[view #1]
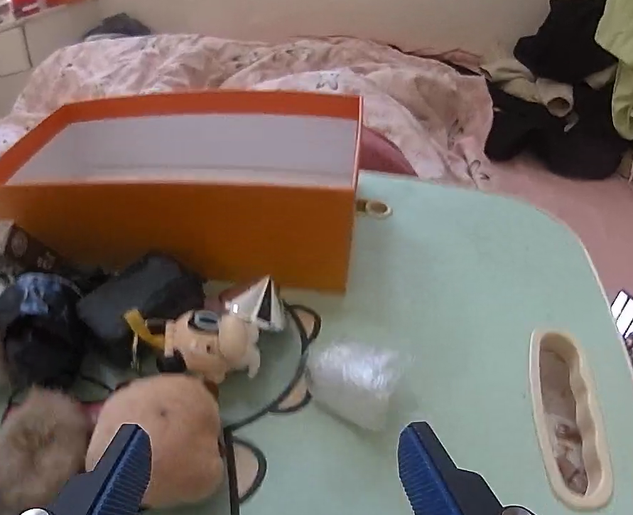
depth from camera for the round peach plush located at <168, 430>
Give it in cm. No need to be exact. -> 14
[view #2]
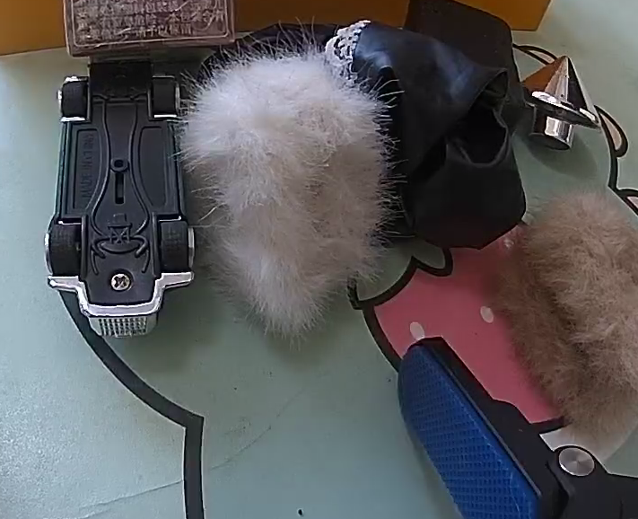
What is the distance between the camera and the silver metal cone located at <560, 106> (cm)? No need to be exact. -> 16
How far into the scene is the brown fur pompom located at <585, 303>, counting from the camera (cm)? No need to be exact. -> 11
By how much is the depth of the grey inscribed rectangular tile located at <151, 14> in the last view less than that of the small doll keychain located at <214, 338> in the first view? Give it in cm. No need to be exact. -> 6
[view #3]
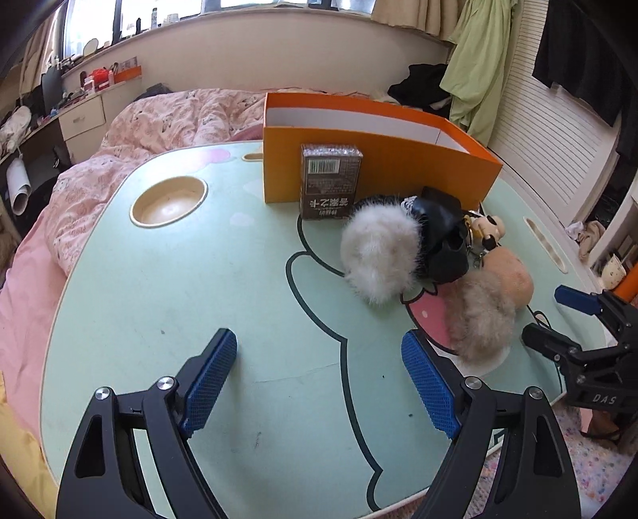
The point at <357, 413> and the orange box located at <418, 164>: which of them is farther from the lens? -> orange box located at <418, 164>
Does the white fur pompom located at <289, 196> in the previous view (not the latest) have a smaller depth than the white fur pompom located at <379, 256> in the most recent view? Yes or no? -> yes
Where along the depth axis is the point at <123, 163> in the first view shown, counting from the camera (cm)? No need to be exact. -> 34
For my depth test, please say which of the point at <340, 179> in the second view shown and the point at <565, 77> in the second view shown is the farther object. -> point at <565, 77> in the second view shown
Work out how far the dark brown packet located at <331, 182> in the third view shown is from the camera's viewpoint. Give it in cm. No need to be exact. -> 16
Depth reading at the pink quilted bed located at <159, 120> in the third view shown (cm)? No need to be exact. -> 61
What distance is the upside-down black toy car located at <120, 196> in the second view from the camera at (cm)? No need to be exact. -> 11
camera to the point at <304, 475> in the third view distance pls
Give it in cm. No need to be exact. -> 8
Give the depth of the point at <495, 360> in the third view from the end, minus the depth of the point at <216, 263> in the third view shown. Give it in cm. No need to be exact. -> 6
